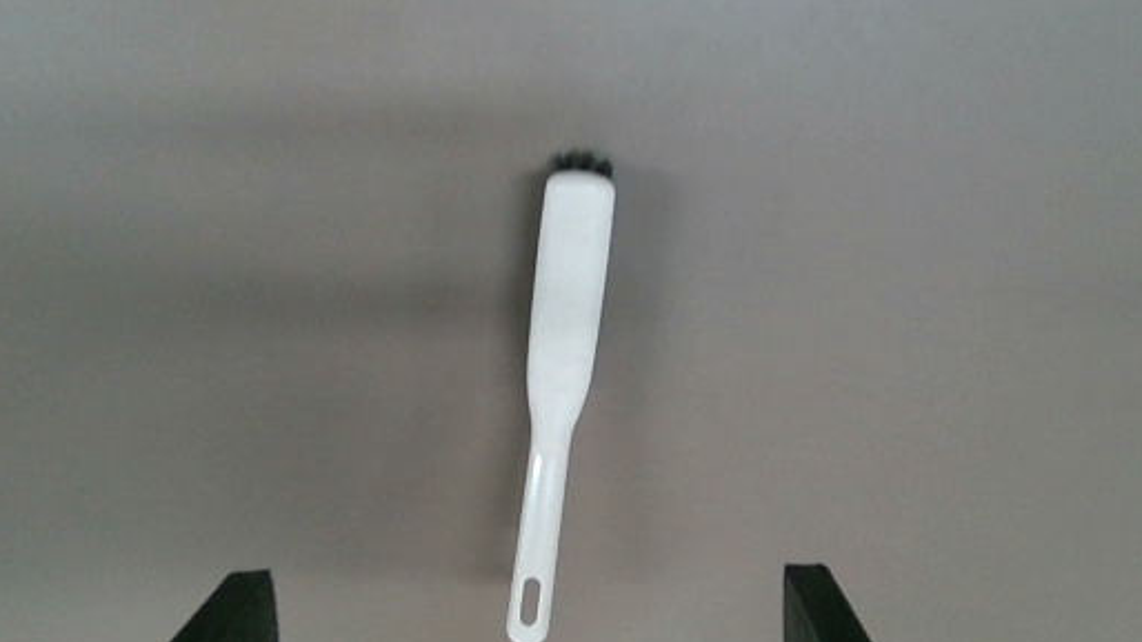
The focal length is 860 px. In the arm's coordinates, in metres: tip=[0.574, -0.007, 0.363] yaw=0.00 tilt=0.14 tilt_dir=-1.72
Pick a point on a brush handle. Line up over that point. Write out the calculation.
Brush handle: pixel (534, 569)
Spot straight below the gripper: (573, 232)
Error right in the picture ≈ -0.025 m
Error up in the picture ≈ -0.196 m
Picture right, in the arm's axes = (cos(yaw), sin(yaw)) = (cos(0.00), sin(0.00)) = (1.000, 0.000)
Picture up, in the arm's axes = (-sin(yaw), cos(yaw)) = (0.000, 1.000)
Move = error right × picture right + error up × picture up = -0.025 × (1.000, 0.000) + (-0.196) × (0.000, 1.000) = (-0.025, -0.196) m
Goal = tip + move = (0.574, -0.007) + (-0.025, -0.196) = (0.549, -0.203) m
Length of the move = √((-0.025)² + (-0.196)²) = 0.198 m
Lined up already (within 0.02 m)? 0.198 ≥ 0.02, so no
